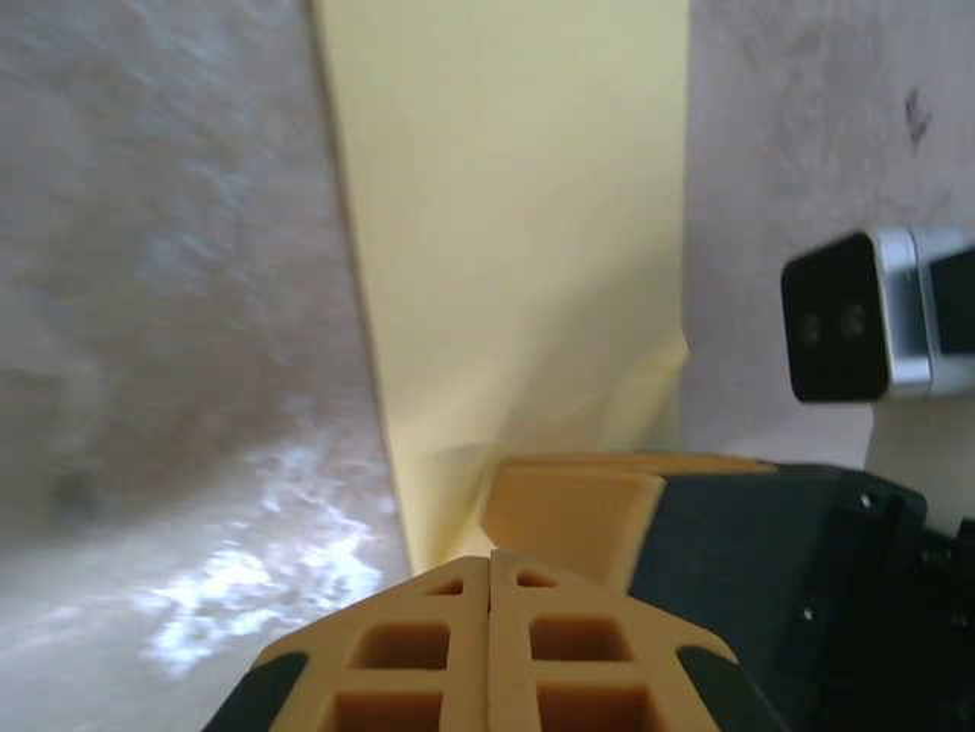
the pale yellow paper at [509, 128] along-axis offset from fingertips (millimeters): 61
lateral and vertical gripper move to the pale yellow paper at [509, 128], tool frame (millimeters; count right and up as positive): [4, 62]
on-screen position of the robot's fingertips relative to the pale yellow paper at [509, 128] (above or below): below
